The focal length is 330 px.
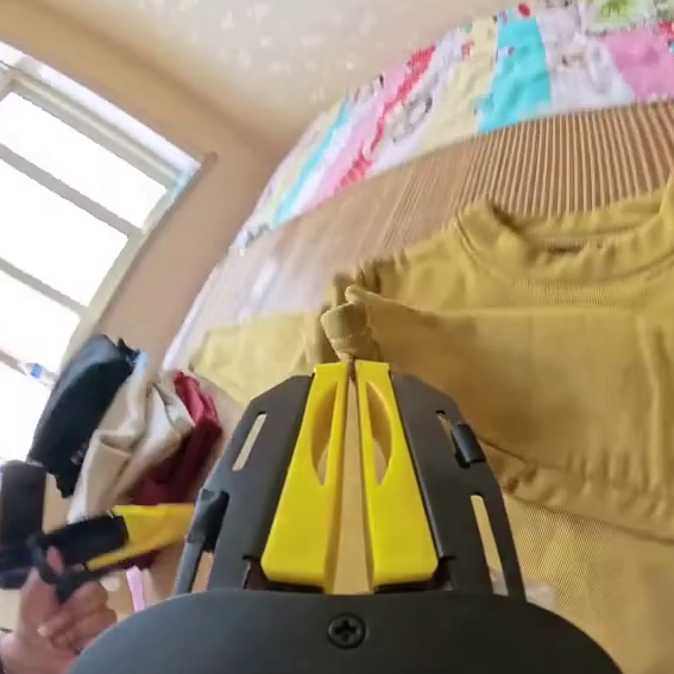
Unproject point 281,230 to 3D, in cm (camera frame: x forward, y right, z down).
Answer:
(80.4, -13.8, -26.7)

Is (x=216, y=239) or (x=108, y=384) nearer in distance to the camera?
(x=108, y=384)

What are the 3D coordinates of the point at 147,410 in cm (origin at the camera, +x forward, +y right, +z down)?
(50.0, -31.9, 11.7)

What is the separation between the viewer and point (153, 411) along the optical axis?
1.598 ft

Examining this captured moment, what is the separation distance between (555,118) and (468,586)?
1.626ft

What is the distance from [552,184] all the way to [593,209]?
6.2 cm

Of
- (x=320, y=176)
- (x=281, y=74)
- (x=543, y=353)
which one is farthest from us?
(x=281, y=74)

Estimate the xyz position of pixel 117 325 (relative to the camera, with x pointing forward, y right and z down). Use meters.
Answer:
(1.283, -0.963, -0.072)

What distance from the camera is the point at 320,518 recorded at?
0.213ft

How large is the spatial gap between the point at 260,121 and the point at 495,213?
1645mm

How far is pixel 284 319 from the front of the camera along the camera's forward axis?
20.26 inches

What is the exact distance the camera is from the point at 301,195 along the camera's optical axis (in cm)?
87.0

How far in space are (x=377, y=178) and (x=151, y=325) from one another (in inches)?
47.90

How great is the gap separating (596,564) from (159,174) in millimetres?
2061

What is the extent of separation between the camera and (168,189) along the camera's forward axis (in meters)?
1.594

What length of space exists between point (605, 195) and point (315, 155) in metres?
0.980

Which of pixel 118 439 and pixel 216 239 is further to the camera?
pixel 216 239

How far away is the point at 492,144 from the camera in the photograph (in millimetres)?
377

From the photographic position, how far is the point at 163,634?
0.036 meters

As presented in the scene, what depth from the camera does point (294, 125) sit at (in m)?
1.456

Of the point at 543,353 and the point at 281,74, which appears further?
the point at 281,74

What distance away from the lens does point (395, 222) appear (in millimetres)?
435

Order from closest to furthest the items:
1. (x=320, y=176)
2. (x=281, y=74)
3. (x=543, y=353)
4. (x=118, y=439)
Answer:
(x=543, y=353) → (x=118, y=439) → (x=320, y=176) → (x=281, y=74)
